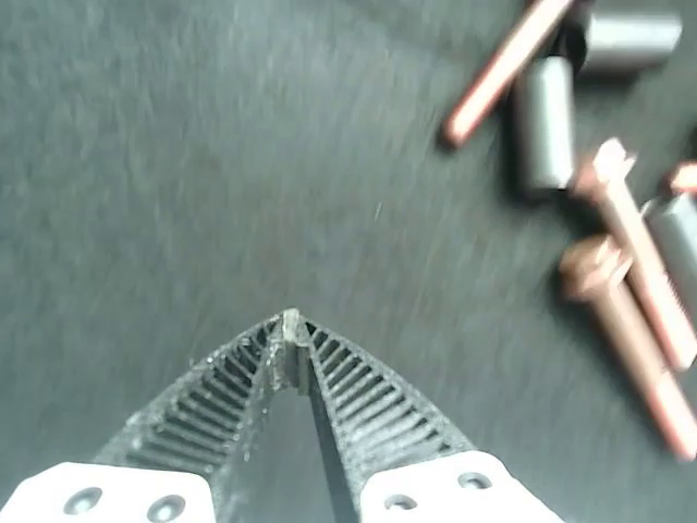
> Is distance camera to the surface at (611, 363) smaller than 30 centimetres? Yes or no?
Yes
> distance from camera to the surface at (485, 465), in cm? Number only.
7.8
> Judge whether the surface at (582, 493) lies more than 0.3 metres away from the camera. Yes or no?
No
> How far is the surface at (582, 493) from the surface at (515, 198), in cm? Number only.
9.2
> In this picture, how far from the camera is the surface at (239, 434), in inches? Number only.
3.4
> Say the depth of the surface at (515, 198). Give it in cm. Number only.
15.9
